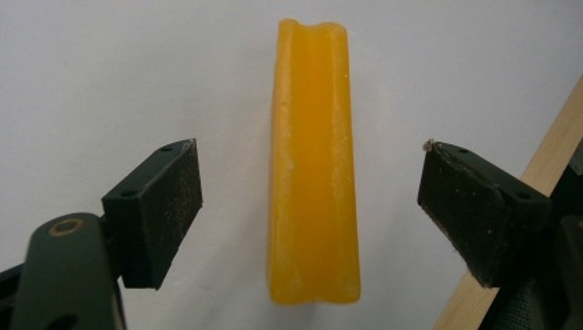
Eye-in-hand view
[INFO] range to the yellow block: 3.9 inches.
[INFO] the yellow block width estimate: 1.2 inches.
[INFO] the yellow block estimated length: 4.1 inches.
